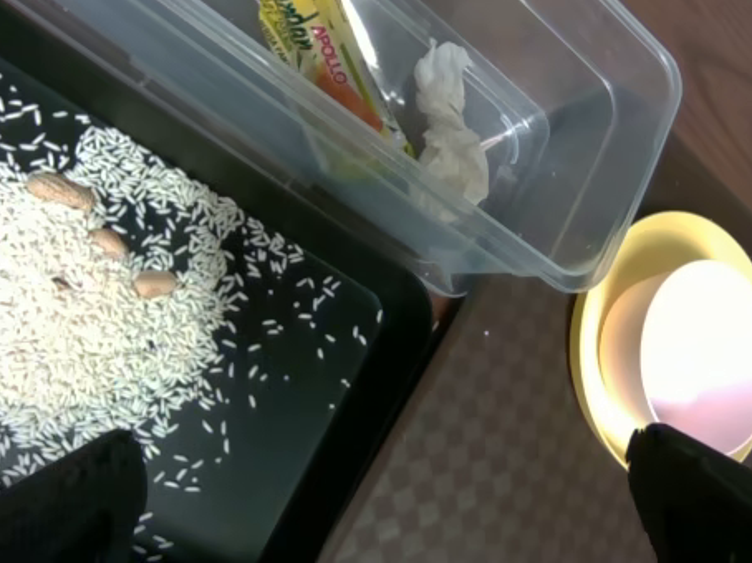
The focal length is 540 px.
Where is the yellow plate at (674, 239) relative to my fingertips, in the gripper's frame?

The gripper should go 8.0 in right, 2.9 in down and 10.7 in forward.

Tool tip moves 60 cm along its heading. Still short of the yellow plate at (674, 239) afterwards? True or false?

false

